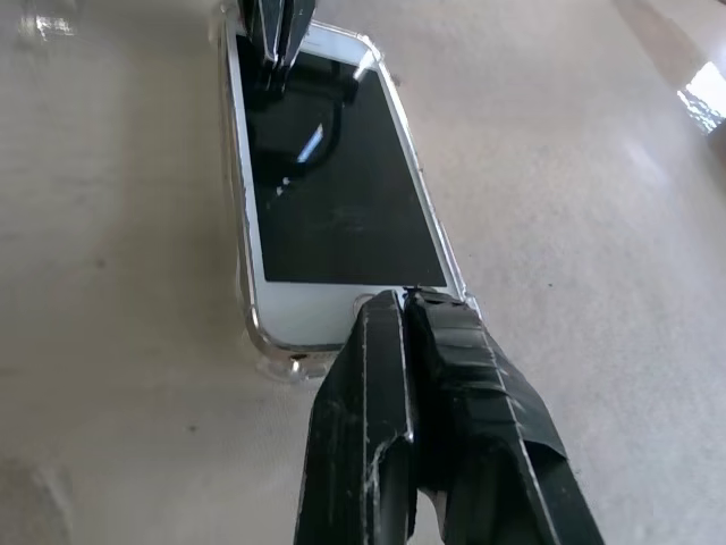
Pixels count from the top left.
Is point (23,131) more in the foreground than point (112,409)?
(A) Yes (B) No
(B) No
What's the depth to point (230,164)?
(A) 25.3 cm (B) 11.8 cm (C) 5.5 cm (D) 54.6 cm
(B) 11.8 cm
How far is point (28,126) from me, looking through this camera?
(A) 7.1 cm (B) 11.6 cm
(B) 11.6 cm
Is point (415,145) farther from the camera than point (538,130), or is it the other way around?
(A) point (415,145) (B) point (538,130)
(B) point (538,130)
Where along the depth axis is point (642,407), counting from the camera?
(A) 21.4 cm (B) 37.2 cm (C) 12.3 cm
(C) 12.3 cm
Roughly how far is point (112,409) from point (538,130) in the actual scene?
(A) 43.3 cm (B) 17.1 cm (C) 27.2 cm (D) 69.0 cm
(B) 17.1 cm
